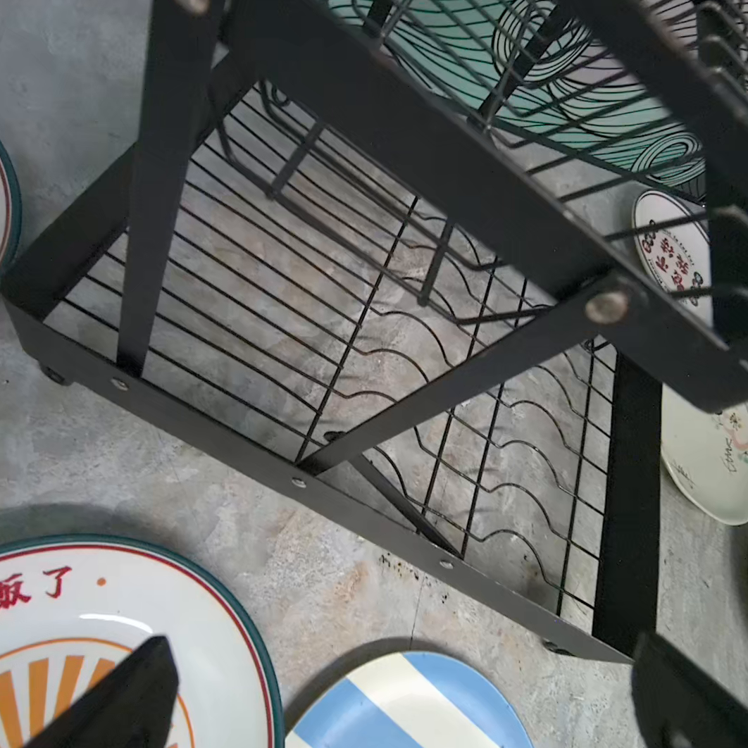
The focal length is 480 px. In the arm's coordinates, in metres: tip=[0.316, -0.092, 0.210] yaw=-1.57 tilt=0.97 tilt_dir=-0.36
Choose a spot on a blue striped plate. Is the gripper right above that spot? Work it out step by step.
Blue striped plate: at (410, 727)
Spot straight below the gripper: (233, 627)
Offset right in the picture ≈ 0.114 m
Offset up in the picture ≈ -0.053 m
Picture right, in the arm's axes = (cos(yaw), sin(yaw)) = (cos(-1.57), sin(-1.57)) = (0.001, -1.000)
Picture up, in the arm's axes = (-sin(yaw), cos(yaw)) = (1.000, 0.001)
Move = offset right × picture right + offset up × picture up = 0.114 × (0.001, -1.000) + (-0.053) × (1.000, 0.001) = (-0.053, -0.114) m
Target = tip + move = (0.316, -0.092) + (-0.053, -0.114) = (0.263, -0.206) m
Distance to move = √((-0.053)² + (-0.114)²) = 0.126 m
Lined up (within 0.02 m)? 0.126 ≥ 0.02, so no
